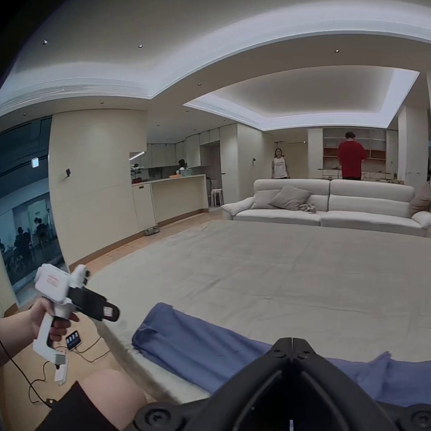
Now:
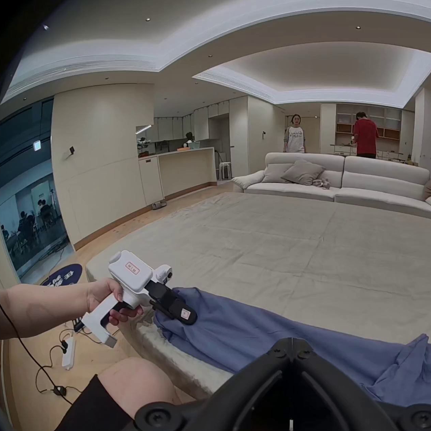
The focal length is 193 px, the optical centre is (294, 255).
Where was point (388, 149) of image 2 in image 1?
[375, 169]
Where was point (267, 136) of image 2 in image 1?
[257, 163]
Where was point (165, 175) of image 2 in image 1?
[158, 201]
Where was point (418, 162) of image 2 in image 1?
[403, 180]
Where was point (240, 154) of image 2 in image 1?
[231, 181]
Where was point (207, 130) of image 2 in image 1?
[199, 157]
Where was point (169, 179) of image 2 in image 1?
[161, 205]
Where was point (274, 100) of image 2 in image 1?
[262, 127]
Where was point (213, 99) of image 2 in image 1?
[204, 126]
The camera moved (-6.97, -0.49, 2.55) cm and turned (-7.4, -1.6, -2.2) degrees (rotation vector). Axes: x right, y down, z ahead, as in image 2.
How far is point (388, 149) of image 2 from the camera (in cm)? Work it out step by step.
In image 1: (375, 169)
Lens distortion: too large to triangulate
Depth by eye: about 466.8 cm
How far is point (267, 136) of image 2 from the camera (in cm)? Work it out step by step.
In image 1: (257, 163)
Lens distortion: too large to triangulate
Depth by eye: about 508.1 cm
